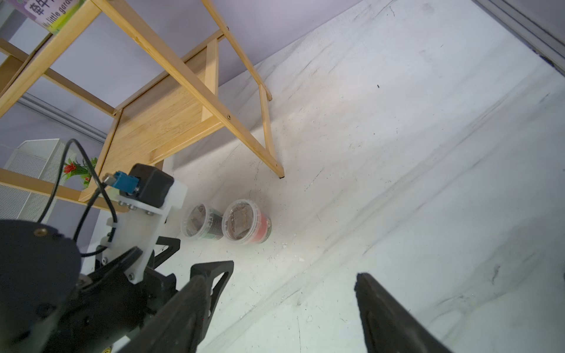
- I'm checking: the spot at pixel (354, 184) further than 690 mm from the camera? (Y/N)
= N
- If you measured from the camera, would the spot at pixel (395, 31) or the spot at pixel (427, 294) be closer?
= spot at pixel (427, 294)
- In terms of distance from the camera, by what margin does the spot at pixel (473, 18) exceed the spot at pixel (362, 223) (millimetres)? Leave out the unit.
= 48
